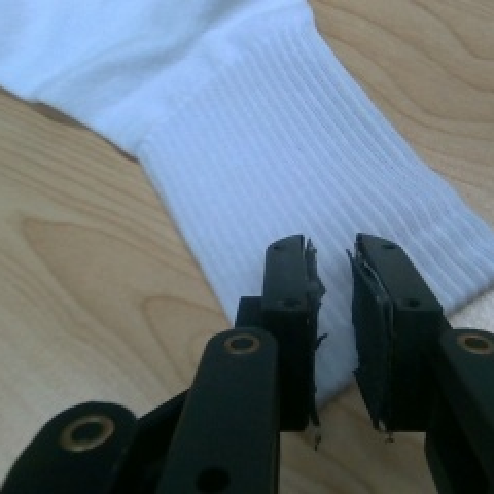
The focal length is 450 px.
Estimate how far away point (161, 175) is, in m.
0.14
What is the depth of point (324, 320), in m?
0.10
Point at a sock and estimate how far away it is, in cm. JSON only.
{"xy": [208, 83], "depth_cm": 15.4}
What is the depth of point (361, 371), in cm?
9.1
